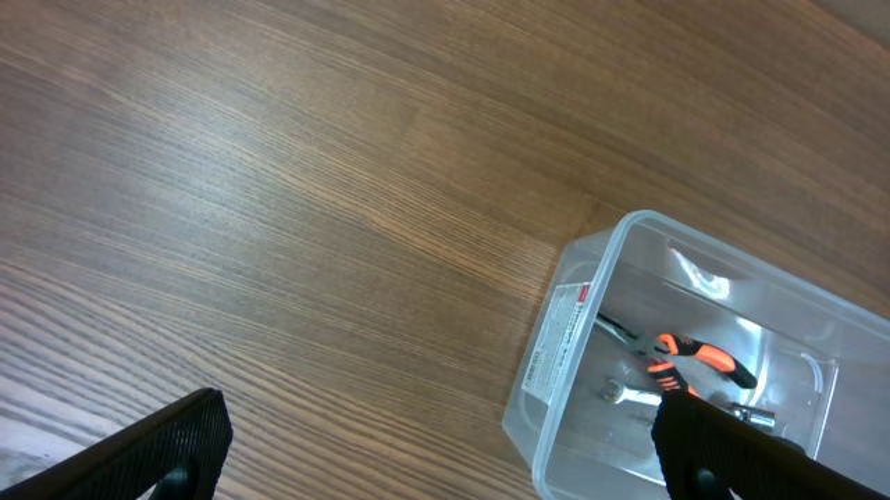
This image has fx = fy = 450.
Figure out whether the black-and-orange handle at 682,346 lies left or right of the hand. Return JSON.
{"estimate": "right"}

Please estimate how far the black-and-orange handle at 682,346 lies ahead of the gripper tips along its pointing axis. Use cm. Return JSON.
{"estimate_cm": 22.4}

